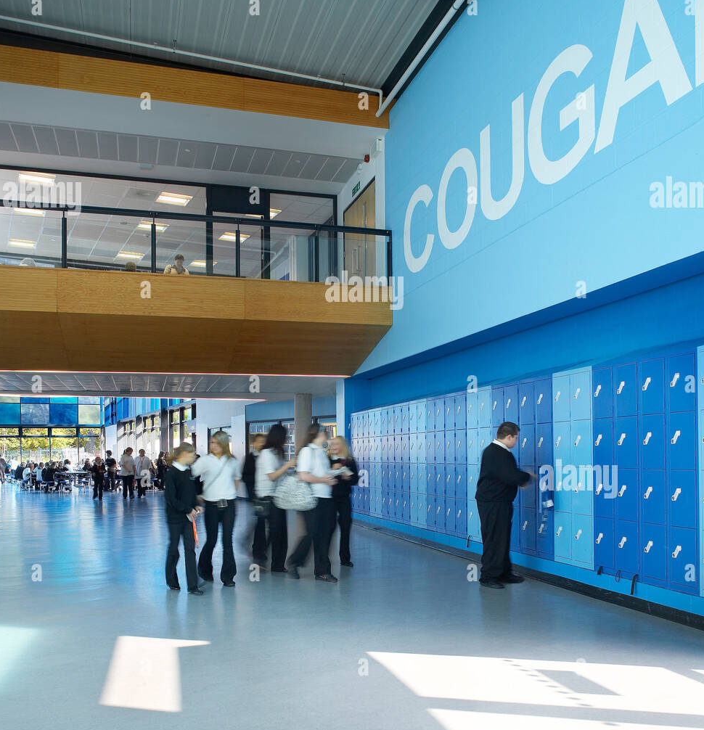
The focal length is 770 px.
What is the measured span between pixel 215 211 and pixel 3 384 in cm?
590

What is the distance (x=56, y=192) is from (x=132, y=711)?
8.76 m

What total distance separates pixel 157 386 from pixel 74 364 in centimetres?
424

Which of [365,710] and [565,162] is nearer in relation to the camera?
[365,710]

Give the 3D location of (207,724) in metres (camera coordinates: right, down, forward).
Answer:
(-0.69, 1.73, 3.81)

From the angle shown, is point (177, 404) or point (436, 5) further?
point (177, 404)

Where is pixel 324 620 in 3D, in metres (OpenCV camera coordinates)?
(-0.21, 1.97, 6.08)

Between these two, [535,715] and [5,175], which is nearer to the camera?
[535,715]

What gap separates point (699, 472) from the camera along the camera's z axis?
5807 millimetres

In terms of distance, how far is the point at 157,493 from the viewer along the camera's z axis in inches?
1062

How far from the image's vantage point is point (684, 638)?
5441mm

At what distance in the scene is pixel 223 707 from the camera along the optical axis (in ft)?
13.3

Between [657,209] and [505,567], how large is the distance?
3766 mm

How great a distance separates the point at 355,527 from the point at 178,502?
7375 mm

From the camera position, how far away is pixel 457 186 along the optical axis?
958 cm

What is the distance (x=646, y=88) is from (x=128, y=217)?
7.09 metres

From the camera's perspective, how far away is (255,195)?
14713 mm

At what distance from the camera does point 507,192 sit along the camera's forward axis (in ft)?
27.0

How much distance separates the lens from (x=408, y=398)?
12.6m

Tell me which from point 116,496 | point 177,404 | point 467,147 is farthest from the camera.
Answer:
point 177,404

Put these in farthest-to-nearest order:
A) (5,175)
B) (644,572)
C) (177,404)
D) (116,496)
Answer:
(177,404)
(116,496)
(5,175)
(644,572)

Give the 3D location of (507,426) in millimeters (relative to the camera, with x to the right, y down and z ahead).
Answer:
(1500, 585, 7409)

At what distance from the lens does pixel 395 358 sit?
38.8 feet
